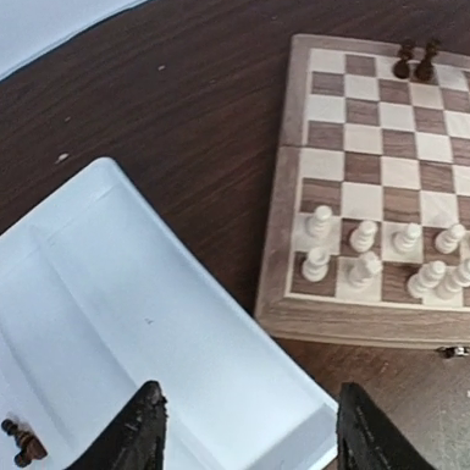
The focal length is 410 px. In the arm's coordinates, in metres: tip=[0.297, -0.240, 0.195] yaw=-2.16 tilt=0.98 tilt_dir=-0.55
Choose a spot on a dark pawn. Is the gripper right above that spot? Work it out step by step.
Dark pawn: at (401, 70)
Going straight down, the gripper lands at: (264, 412)
Gap right in the picture ≈ 0.129 m
Gap up in the picture ≈ 0.275 m
Picture right, in the arm's axes = (cos(yaw), sin(yaw)) = (cos(-2.16), sin(-2.16)) = (-0.556, -0.831)
Picture up, in the arm's axes = (-sin(yaw), cos(yaw)) = (0.831, -0.556)
Move = gap right × picture right + gap up × picture up = 0.129 × (-0.556, -0.831) + 0.275 × (0.831, -0.556) = (0.157, -0.260) m
Goal = tip + move = (0.297, -0.240) + (0.157, -0.260) = (0.454, -0.500) m
Length of the move = √(0.157² + (-0.260)²) = 0.304 m
Lined up (within 0.02 m)? 0.304 ≥ 0.02, so no
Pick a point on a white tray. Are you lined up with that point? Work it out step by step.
White tray: at (92, 304)
Going straight down, the gripper lands at: (264, 412)
Gap right in the picture ≈ -0.131 m
Gap up in the picture ≈ 0.074 m
Picture right, in the arm's axes = (cos(yaw), sin(yaw)) = (cos(-2.16), sin(-2.16)) = (-0.556, -0.831)
Picture up, in the arm's axes = (-sin(yaw), cos(yaw)) = (0.831, -0.556)
Move = gap right × picture right + gap up × picture up = -0.131 × (-0.556, -0.831) + 0.074 × (0.831, -0.556) = (0.134, 0.068) m
Goal = tip + move = (0.297, -0.240) + (0.134, 0.068) = (0.431, -0.172) m
Length of the move = √(0.134² + 0.068²) = 0.150 m
Lined up (within 0.02 m)? 0.150 ≥ 0.02, so no
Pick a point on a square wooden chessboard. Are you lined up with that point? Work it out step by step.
Square wooden chessboard: at (385, 149)
Going straight down, the gripper lands at: (264, 412)
Gap right in the picture ≈ 0.099 m
Gap up in the picture ≈ 0.192 m
Picture right, in the arm's axes = (cos(yaw), sin(yaw)) = (cos(-2.16), sin(-2.16)) = (-0.556, -0.831)
Picture up, in the arm's axes = (-sin(yaw), cos(yaw)) = (0.831, -0.556)
Move = gap right × picture right + gap up × picture up = 0.099 × (-0.556, -0.831) + 0.192 × (0.831, -0.556) = (0.105, -0.189) m
Goal = tip + move = (0.297, -0.240) + (0.105, -0.189) = (0.402, -0.429) m
Length of the move = √(0.105² + (-0.189)²) = 0.216 m
Lined up (within 0.02 m)? 0.216 ≥ 0.02, so no
